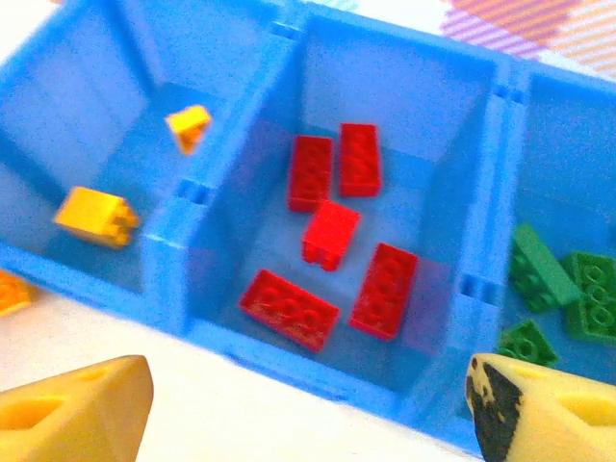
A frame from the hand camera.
| the point at (x=251, y=178) camera distance | 25.5 cm |
| the point at (x=124, y=64) depth (from camera) | 31.8 cm |
| measured depth of the point at (x=276, y=198) | 32.0 cm |
| excess range of the point at (x=156, y=64) relative to the point at (x=42, y=375) | 8.8 cm |
